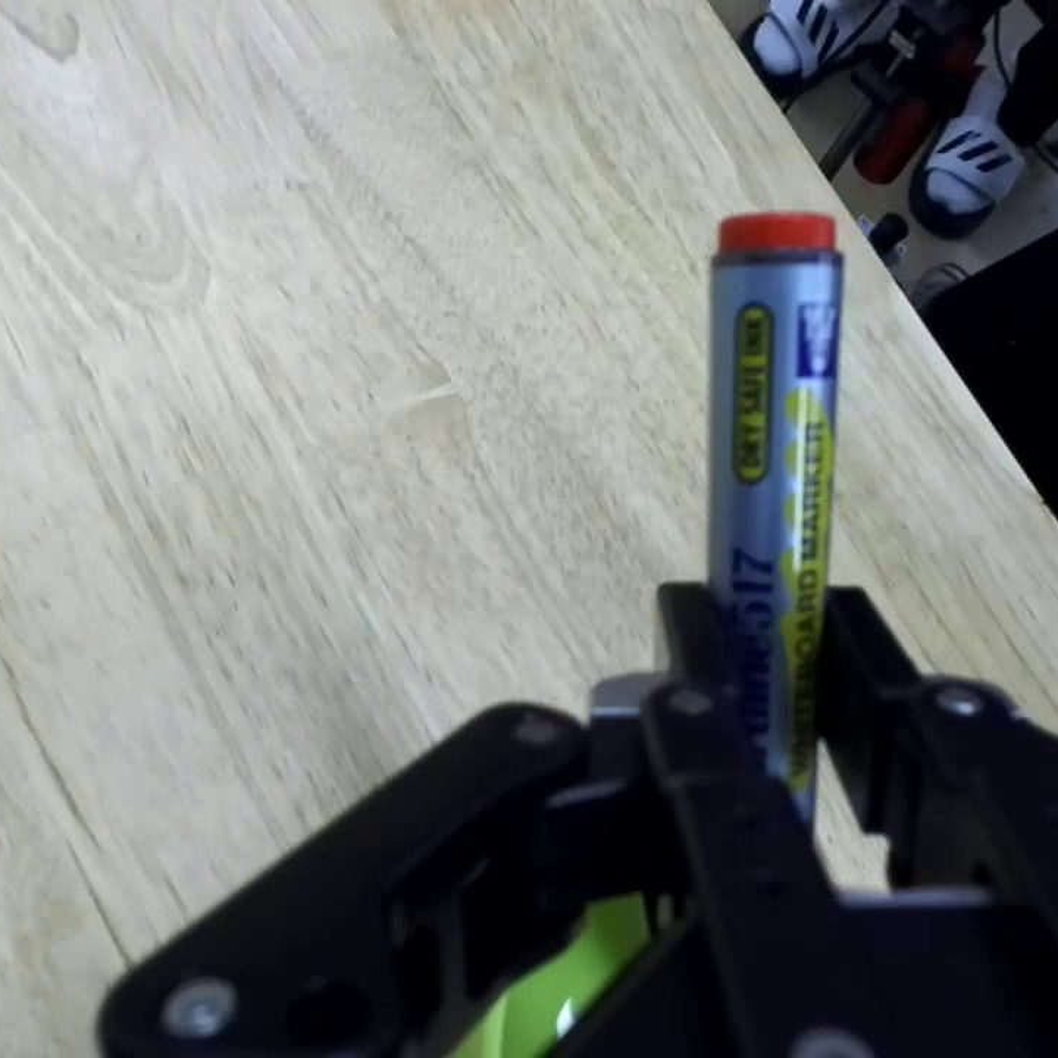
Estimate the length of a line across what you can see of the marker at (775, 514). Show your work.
Real size ≈ 1.7 cm
Endpoints: (710, 511), (830, 517)
Size in pixels = √((830 − 710)² + (517 − 511)²) = 120 px
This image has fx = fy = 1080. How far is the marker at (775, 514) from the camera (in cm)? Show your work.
Distance = focal length × real size / size in pixels = 1080 × 1.7 / 120 = 15.3 cm
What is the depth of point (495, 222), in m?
0.37
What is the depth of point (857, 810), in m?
0.15
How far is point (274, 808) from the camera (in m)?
0.28
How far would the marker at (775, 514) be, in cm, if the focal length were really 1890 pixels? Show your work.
Distance = focal length × real size / size in pixels = 1890 × 1.7 / 120 = 26.8 cm
